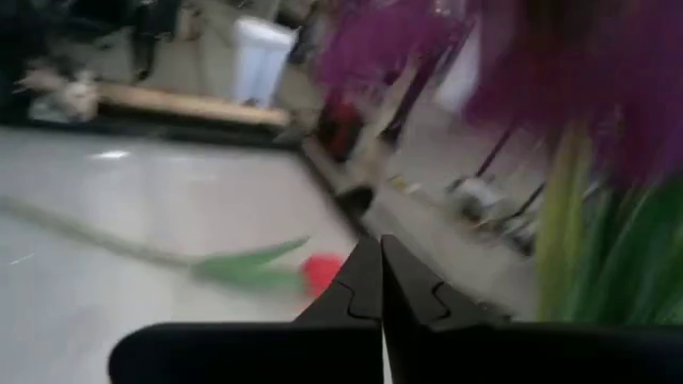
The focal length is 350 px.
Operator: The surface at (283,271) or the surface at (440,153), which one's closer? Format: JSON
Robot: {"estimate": "surface at (283,271)"}
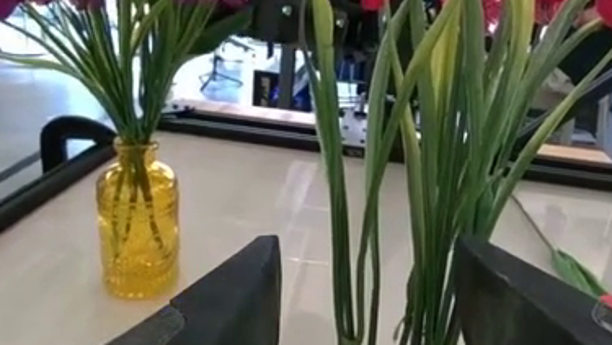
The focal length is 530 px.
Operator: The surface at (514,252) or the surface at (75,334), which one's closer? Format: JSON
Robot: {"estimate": "surface at (75,334)"}
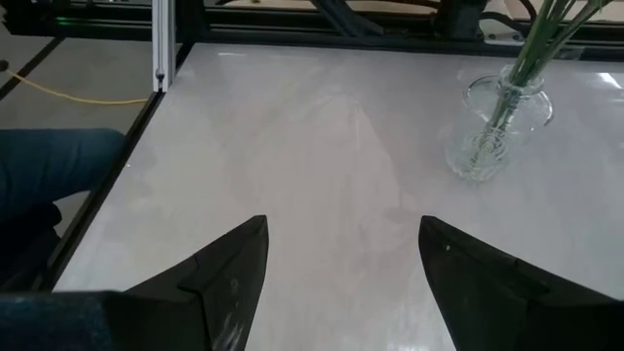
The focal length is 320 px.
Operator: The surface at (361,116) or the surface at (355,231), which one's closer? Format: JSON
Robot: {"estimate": "surface at (355,231)"}
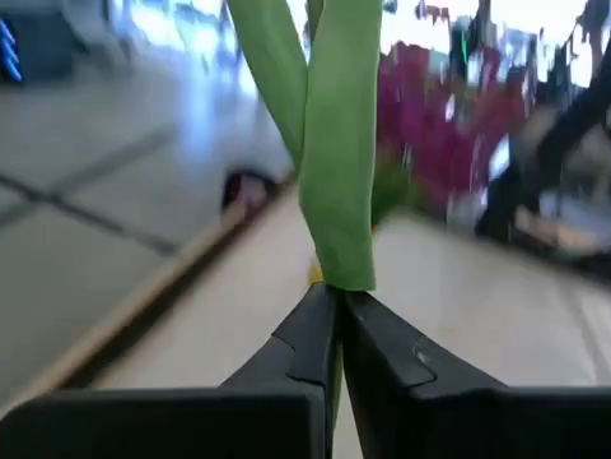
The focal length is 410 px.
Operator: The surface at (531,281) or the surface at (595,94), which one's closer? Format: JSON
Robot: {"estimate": "surface at (595,94)"}
